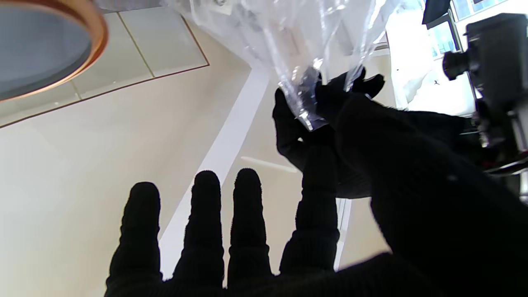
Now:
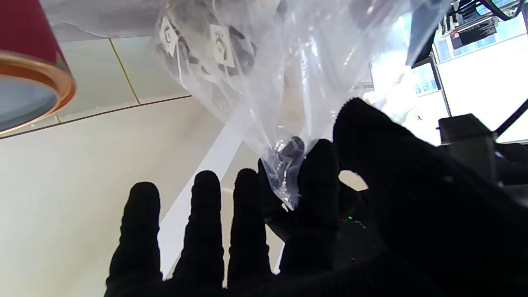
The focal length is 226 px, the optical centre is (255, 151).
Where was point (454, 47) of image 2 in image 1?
[475, 1]
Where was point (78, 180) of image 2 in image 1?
[106, 154]
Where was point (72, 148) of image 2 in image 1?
[96, 124]
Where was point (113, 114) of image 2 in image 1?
[130, 88]
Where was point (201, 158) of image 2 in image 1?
[219, 128]
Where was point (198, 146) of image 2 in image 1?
[215, 117]
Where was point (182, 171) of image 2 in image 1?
[202, 142]
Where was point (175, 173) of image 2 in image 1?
[195, 144]
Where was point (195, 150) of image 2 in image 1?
[212, 121]
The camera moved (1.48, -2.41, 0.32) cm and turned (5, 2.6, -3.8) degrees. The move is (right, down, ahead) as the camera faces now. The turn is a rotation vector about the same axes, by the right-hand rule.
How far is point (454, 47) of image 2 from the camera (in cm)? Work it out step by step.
In image 1: (475, 1)
Lens distortion: too large to triangulate
Depth by eye: about 299.7 cm
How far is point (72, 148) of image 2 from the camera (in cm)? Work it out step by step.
In image 1: (96, 124)
Lens distortion: small
With the camera's turn undone = (96, 124) rotated by (-5, -2.6, 3.8) degrees = (83, 132)
Disparity in y = 132 - 148 = -16 px
Pixels from centre = 132 - 151 = -19 px
Depth = (focal length * move down - pixels from centre * move ahead) / disparity = (226 * (-2.41) - (-19) * 0.32) / (-16) = (-544.66 - (-6.08)) / (-16) = -538.58 / (-16) = 33.7 cm
